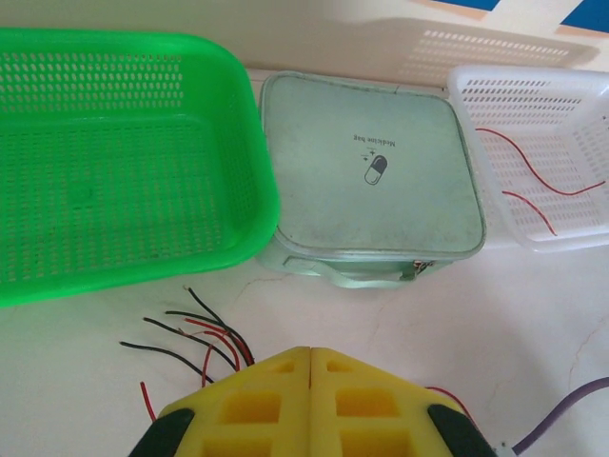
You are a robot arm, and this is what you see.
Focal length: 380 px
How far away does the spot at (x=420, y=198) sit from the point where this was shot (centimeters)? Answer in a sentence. It's roughly 41.4 cm from the lens.
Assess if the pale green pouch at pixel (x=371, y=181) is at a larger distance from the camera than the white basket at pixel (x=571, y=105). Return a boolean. false
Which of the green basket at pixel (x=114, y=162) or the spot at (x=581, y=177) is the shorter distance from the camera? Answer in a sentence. That would be the green basket at pixel (x=114, y=162).
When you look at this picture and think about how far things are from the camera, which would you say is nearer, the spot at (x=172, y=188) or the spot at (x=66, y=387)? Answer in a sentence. The spot at (x=66, y=387) is closer to the camera.
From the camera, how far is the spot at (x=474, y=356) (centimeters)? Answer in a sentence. It's 45.4 cm away.
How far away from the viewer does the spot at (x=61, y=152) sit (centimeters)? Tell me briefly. About 41.2 cm from the camera.
